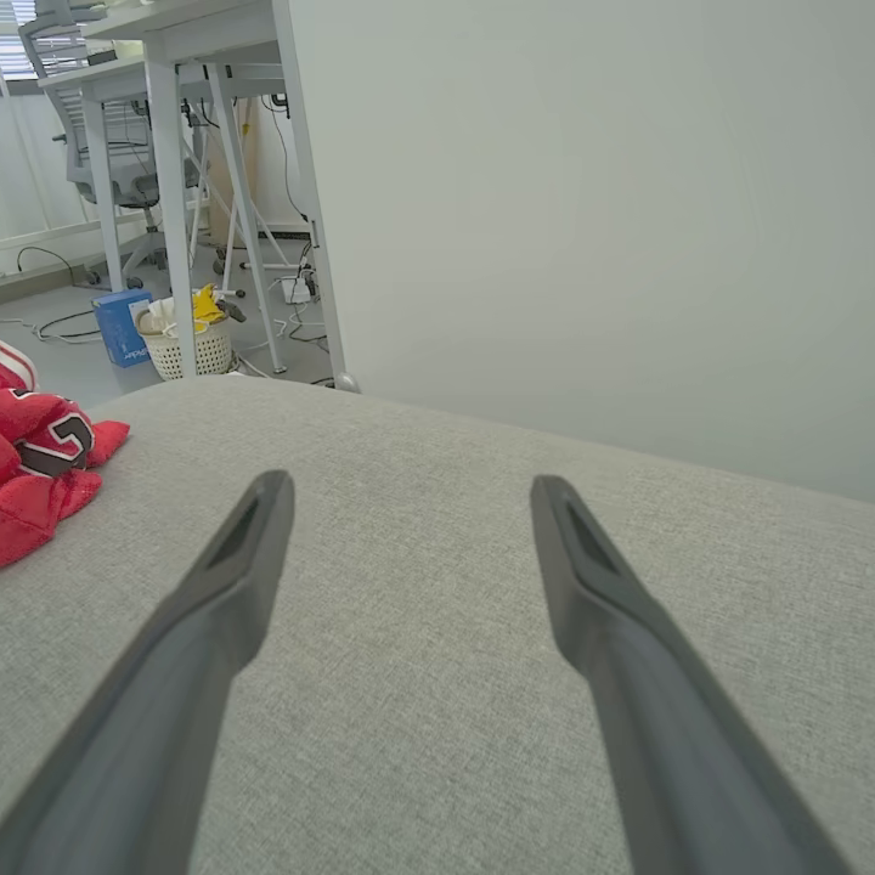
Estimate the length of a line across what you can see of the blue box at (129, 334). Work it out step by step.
Real size ≈ 20.8 cm
Edge pixels: (119, 292), (137, 362)
Size in pixels = sqrt((137 - 119)^2 + (362 - 292)^2) = 72 px
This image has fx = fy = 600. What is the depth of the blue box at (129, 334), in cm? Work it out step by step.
Distance = focal length * real size / size in pixels = 600 * 20.8 / 72 = 173.3 cm
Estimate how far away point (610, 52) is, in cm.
47.6
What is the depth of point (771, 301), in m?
0.480
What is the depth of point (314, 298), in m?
2.240
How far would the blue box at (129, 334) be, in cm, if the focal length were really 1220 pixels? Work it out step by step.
Distance = focal length * real size / size in pixels = 1220 * 20.8 / 72 = 352.4 cm
